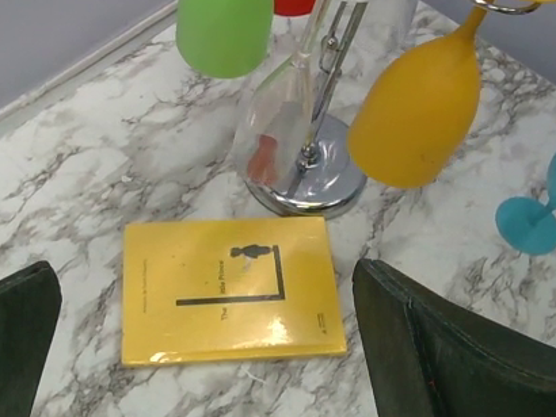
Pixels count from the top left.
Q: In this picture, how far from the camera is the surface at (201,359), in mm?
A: 499 mm
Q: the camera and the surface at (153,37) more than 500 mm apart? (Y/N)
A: Y
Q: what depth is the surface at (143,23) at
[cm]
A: 71.1 cm
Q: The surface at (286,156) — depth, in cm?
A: 46.1 cm
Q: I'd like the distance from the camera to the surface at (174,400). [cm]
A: 49.0 cm
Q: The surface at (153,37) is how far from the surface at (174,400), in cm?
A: 46.9 cm
